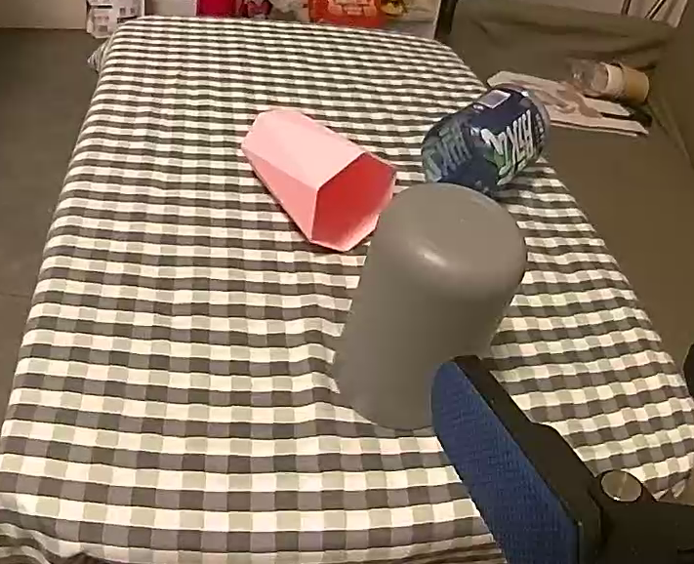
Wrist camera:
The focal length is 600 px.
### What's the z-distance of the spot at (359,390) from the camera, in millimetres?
I'd say 289 mm.

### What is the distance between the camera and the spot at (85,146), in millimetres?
The spot at (85,146) sits about 407 mm away.

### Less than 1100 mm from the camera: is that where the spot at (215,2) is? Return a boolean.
false

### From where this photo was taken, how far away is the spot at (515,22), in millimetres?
1172 mm from the camera.

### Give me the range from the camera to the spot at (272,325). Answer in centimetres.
32.5 cm from the camera.

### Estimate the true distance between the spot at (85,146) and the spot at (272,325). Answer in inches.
Straight line: 8.4 in.

